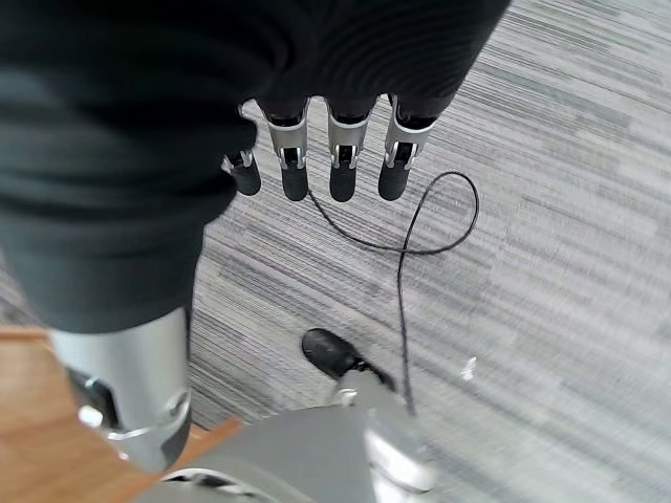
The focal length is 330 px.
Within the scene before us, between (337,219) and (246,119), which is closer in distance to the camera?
(246,119)

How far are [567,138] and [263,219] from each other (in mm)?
591

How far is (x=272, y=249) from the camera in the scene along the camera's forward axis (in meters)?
0.64

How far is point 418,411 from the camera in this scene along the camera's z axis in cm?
55.7

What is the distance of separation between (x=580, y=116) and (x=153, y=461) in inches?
32.34

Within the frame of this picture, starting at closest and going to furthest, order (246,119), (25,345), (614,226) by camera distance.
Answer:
(246,119) → (25,345) → (614,226)

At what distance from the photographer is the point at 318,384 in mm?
584

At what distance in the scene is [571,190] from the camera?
0.59m

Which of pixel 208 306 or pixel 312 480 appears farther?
pixel 208 306

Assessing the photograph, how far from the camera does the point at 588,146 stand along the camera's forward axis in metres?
0.61

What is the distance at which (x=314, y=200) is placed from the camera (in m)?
0.65

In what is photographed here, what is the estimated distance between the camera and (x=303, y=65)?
0.07 m

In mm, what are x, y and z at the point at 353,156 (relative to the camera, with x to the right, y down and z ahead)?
(17, -54, 163)

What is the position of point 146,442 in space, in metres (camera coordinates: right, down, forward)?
(-0.051, 0.052, 0.097)

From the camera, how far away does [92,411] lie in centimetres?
8.4

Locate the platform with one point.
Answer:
[30, 420]

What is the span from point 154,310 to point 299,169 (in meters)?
0.12

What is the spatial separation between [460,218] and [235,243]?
431 mm
